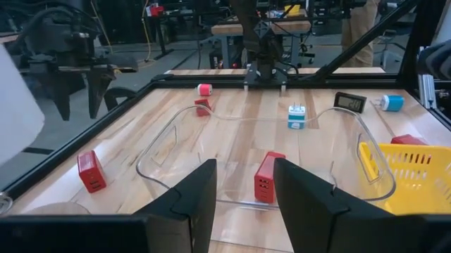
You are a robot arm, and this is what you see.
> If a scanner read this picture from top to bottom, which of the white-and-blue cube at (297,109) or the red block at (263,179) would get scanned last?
the red block
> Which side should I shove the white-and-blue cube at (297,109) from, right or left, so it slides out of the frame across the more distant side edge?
right
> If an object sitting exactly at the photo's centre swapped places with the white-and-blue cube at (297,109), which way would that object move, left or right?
right
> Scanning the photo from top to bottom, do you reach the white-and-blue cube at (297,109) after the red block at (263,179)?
no
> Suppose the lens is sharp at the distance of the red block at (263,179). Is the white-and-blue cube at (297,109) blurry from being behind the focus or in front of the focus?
behind the focus
